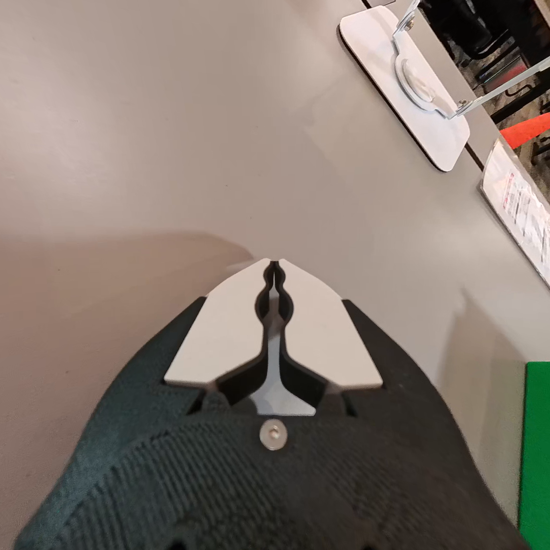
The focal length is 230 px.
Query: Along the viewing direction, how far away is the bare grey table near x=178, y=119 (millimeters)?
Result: 153
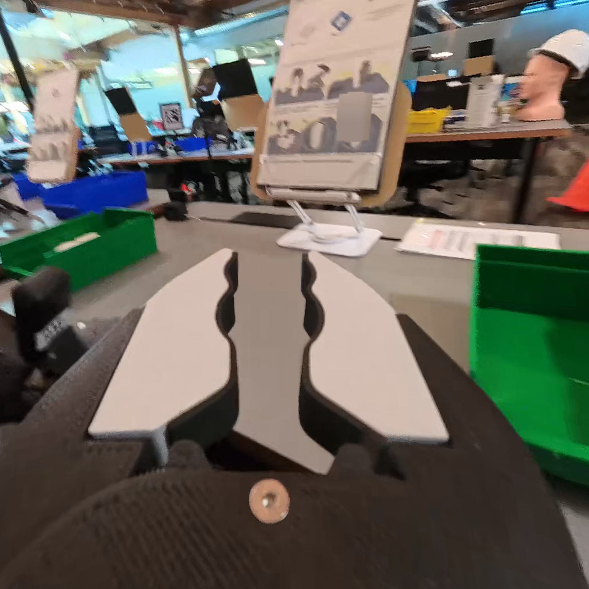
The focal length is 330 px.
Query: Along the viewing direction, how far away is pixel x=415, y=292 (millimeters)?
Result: 591
